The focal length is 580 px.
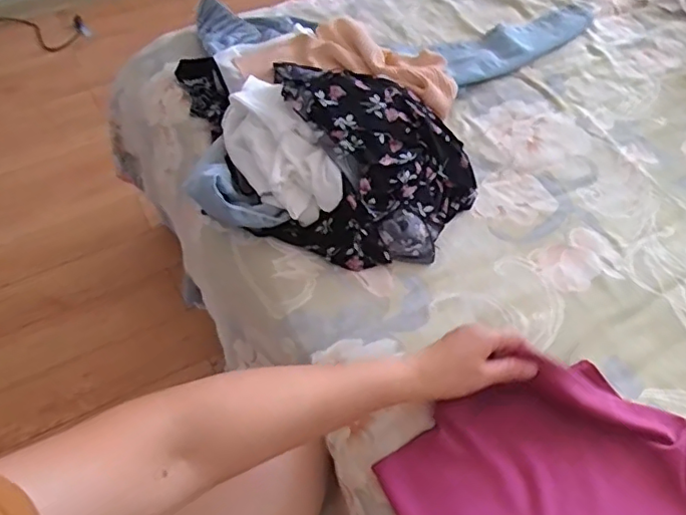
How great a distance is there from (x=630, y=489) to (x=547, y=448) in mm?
78

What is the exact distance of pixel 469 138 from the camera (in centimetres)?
84.1

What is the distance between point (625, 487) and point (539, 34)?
75.0 centimetres

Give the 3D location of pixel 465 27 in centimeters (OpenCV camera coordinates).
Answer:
(21.6, -40.1, 101.5)

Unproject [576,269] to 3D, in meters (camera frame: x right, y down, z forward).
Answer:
(0.278, 0.014, 0.678)

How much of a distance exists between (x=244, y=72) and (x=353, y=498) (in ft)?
1.968

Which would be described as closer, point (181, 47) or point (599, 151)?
point (599, 151)

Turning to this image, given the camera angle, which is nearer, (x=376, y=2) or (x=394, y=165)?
(x=394, y=165)

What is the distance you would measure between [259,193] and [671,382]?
20.24 inches

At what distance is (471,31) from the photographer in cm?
100.2

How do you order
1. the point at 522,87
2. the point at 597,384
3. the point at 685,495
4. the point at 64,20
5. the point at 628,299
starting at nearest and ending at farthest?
1. the point at 685,495
2. the point at 597,384
3. the point at 628,299
4. the point at 522,87
5. the point at 64,20

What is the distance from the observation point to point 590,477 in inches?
19.95

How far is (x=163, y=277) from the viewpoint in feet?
4.291

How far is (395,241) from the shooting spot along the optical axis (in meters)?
0.684

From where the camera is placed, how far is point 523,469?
51.2 cm

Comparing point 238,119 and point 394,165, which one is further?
point 238,119

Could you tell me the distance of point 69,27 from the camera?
2252mm

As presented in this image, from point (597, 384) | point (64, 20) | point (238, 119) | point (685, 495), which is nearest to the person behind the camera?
point (685, 495)

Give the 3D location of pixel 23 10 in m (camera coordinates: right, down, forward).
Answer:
(-1.118, -0.865, 2.131)

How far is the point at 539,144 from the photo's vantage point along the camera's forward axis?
2.686ft

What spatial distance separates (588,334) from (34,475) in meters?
0.529

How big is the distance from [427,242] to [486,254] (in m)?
0.076

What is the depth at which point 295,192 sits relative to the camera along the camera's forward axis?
2.345ft
